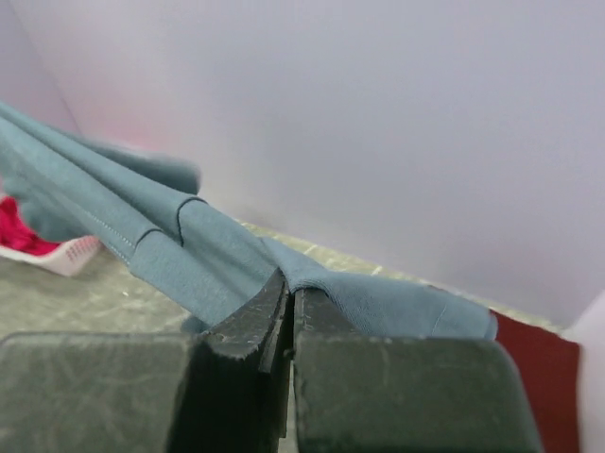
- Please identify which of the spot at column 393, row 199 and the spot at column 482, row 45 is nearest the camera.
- Pretty sure it's the spot at column 482, row 45.
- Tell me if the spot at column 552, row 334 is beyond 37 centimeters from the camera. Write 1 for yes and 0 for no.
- 1
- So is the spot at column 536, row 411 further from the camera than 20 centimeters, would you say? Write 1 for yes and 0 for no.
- 1
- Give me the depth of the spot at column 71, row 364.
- Somewhere near 3.3 centimeters.
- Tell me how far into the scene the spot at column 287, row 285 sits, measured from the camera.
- 11.6 centimeters or so.
